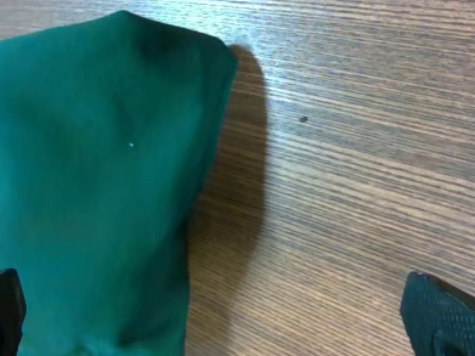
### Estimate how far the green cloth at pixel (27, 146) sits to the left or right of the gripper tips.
Left by 92 mm.

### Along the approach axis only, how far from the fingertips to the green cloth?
96 mm.

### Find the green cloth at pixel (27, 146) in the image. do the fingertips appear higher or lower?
Lower.

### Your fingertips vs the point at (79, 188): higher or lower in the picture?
Lower.

